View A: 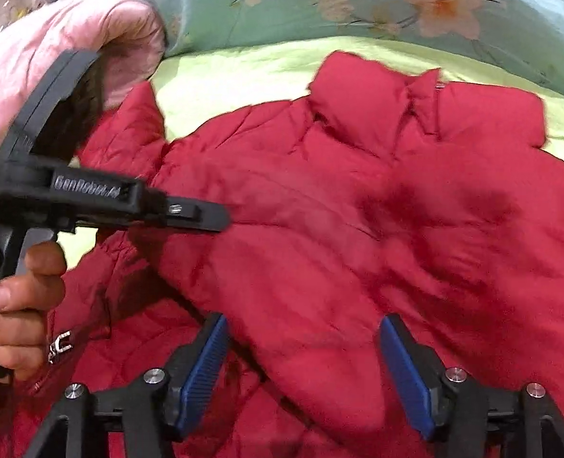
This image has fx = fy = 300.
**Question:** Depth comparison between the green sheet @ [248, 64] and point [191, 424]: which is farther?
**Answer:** the green sheet @ [248, 64]

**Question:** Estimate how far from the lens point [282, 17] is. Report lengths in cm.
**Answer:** about 37.4 centimeters

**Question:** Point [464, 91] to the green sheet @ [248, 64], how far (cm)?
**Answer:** about 33.7 centimeters

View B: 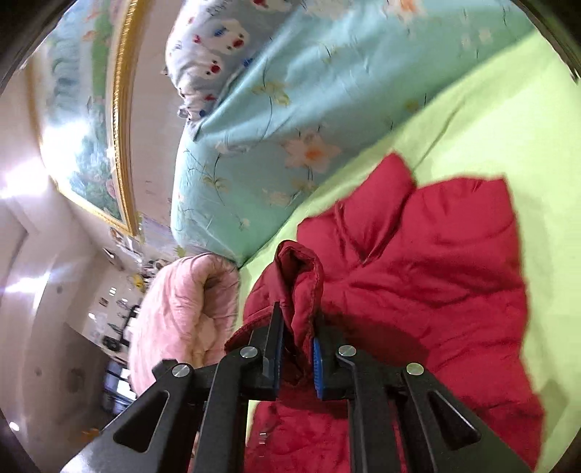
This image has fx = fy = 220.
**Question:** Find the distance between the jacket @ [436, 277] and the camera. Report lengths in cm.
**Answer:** about 16.4 centimeters

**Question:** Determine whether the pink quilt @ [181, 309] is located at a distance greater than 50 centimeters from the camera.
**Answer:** yes

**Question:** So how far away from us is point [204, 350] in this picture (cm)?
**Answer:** about 68.1 centimeters

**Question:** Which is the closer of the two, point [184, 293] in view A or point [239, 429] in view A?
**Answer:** point [239, 429] in view A

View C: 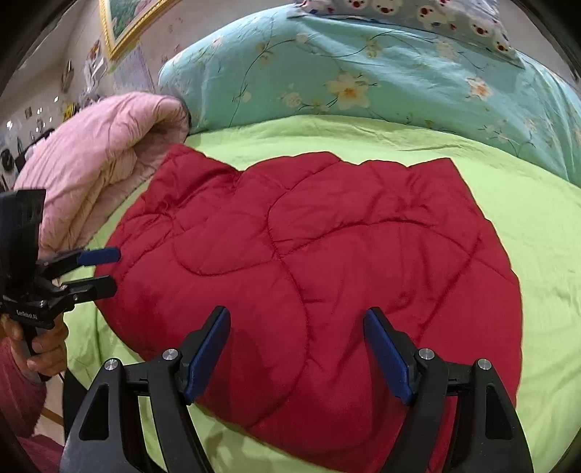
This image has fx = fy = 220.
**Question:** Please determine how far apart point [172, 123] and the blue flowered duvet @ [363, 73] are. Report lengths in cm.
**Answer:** about 62.4 centimeters

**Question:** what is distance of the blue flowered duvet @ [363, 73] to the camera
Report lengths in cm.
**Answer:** about 36.4 centimeters

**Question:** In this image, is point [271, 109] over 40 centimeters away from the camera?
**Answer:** yes

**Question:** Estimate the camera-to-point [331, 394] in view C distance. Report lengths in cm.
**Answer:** about 10.1 centimeters

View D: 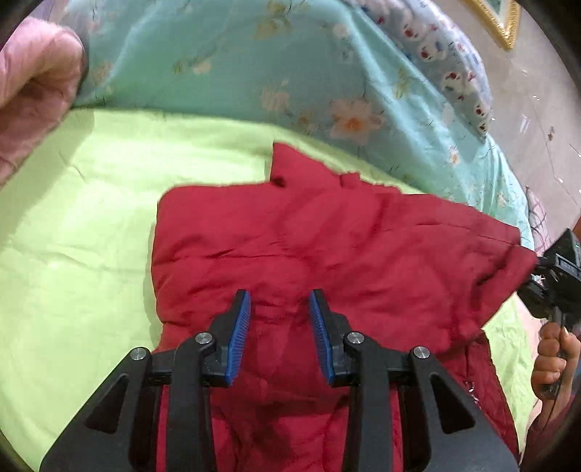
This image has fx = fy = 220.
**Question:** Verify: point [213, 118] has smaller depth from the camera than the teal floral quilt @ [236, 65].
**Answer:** no

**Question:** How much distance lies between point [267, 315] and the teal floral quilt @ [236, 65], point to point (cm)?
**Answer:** about 36.2 centimeters

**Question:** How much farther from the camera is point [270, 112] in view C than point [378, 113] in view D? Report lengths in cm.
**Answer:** 20.1 centimeters

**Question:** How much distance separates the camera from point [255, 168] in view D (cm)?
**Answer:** about 33.7 centimeters

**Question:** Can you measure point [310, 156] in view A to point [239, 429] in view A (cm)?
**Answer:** about 21.8 centimeters

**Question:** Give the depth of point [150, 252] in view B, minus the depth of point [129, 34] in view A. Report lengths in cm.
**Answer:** 115.4 centimeters

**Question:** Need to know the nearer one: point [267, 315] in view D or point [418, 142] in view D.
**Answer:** point [267, 315] in view D

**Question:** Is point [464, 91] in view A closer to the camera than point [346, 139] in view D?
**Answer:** yes

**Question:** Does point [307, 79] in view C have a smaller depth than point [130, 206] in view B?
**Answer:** yes

